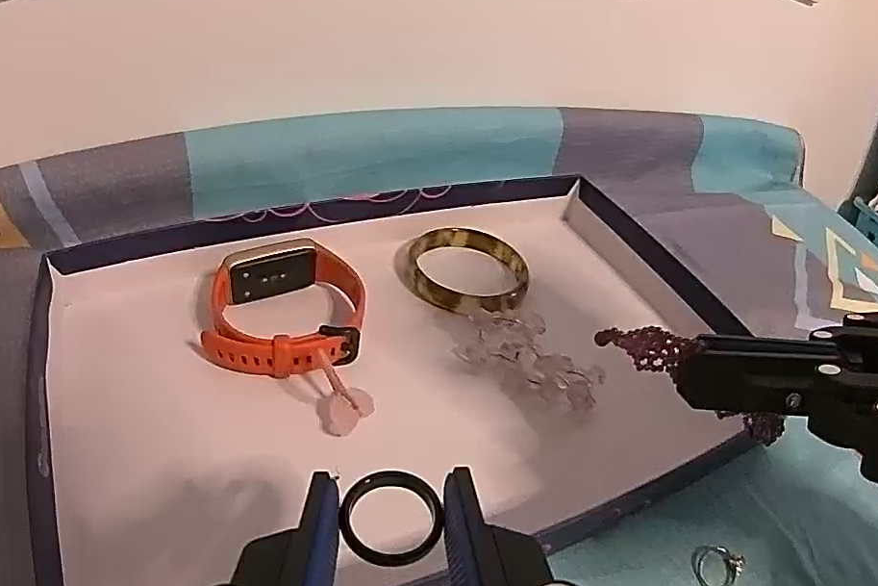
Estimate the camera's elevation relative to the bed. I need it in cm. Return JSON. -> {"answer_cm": 17.8}
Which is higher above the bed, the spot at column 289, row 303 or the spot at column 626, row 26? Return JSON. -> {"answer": "spot at column 626, row 26"}
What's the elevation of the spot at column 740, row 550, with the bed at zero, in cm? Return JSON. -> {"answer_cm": 0.0}
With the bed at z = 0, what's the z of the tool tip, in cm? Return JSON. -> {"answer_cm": 6.3}
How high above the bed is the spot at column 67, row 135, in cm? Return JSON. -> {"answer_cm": 4.7}
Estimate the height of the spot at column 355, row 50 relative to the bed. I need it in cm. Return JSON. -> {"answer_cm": 7.6}
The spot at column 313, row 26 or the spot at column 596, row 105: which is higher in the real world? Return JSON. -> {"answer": "spot at column 313, row 26"}
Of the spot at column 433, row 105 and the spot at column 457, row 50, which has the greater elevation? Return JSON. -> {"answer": "spot at column 457, row 50"}
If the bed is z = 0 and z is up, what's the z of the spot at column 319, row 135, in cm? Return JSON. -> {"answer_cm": 3.1}
